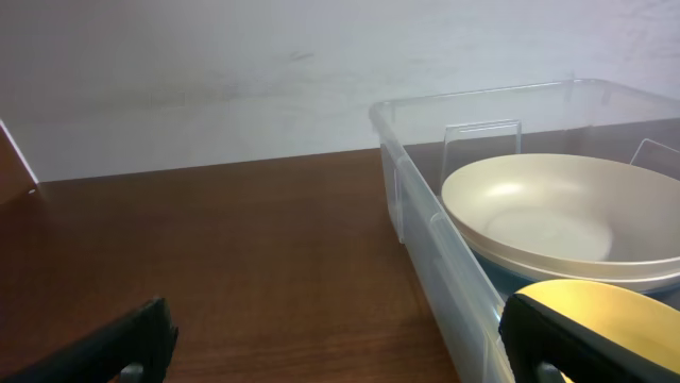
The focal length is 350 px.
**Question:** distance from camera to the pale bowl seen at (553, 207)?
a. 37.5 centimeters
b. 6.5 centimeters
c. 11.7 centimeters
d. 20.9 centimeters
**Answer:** a

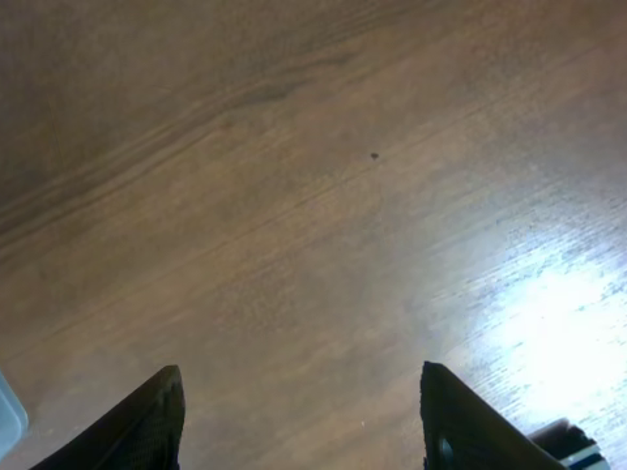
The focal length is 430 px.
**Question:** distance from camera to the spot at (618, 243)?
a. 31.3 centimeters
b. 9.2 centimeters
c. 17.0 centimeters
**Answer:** a

